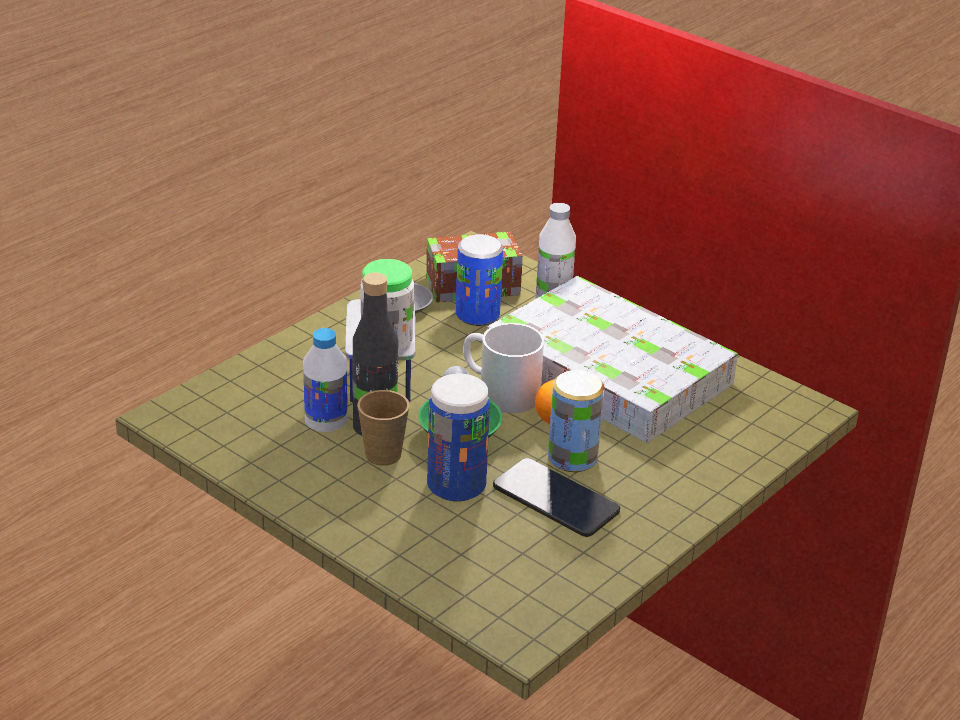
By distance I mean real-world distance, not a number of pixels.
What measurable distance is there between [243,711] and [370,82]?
267.3 centimetres

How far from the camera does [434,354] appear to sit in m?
2.380

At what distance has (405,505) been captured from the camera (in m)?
2.093

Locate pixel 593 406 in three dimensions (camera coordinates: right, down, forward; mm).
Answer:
(144, 59, 2105)

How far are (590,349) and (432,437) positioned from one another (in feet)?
1.131

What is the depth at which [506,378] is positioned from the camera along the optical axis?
223.5 centimetres

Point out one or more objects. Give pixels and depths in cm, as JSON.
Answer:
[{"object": "jar", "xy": [458, 437], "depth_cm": 203.9}, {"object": "can", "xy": [479, 280], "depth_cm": 239.9}]

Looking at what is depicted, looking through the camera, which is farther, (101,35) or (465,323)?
(101,35)

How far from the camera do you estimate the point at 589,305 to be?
7.890 feet

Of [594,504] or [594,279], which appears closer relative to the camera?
[594,504]

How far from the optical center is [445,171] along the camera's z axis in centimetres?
467.7

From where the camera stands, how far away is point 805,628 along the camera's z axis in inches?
112.81

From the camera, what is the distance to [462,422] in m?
2.026

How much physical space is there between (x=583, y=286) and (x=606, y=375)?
0.233 meters

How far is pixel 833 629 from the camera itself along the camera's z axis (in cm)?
282.2

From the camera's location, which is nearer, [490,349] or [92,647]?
[490,349]

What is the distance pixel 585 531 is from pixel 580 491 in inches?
3.12

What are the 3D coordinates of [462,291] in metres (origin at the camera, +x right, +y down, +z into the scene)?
(-0.026, -0.100, 2.422)
